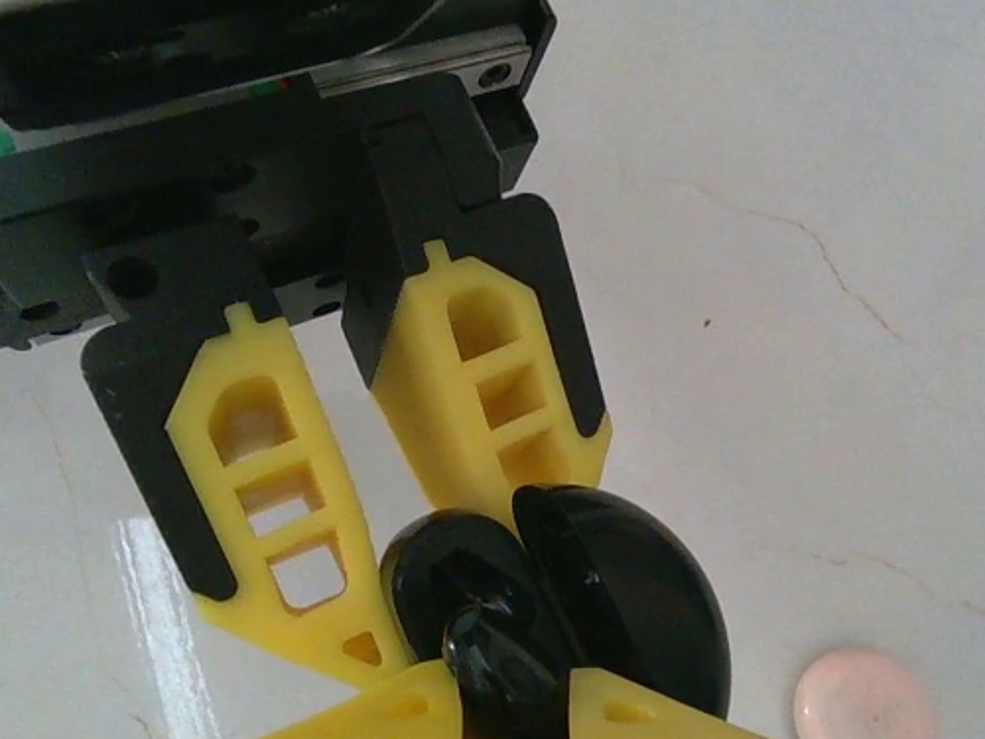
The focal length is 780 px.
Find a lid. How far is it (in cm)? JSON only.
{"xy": [643, 607], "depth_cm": 9.7}
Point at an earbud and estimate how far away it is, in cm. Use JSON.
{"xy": [519, 678], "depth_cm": 8.3}
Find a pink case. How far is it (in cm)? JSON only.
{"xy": [863, 712], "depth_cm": 27.8}
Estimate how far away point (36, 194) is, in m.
0.09
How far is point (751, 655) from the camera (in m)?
0.30
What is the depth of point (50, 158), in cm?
9.4
